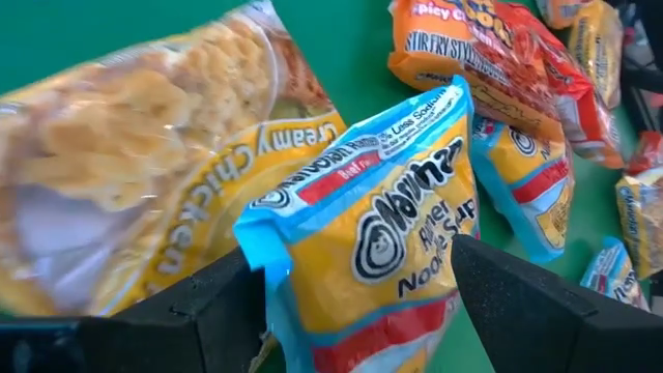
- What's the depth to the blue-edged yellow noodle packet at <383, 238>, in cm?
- 10 cm or so.
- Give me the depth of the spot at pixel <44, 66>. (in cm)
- 11 cm from the camera.
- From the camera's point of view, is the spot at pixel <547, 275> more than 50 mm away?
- Yes.
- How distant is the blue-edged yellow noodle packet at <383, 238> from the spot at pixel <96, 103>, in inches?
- It's about 3 in.
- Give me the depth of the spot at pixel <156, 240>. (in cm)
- I'd say 9 cm.
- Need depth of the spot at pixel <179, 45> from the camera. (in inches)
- Estimated at 4 in.
